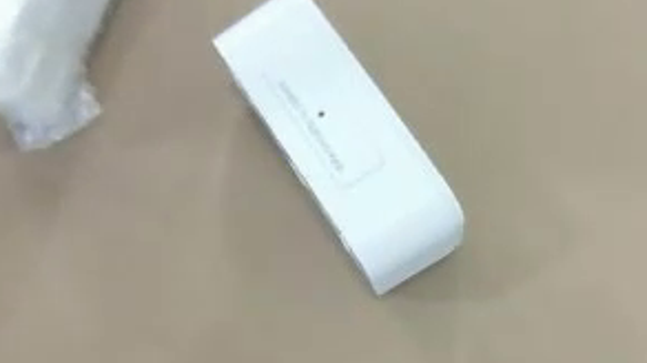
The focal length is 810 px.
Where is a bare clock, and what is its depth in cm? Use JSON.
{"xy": [340, 138], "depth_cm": 32.7}
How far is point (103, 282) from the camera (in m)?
0.402
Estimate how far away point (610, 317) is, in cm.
37.2
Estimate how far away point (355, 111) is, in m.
0.328
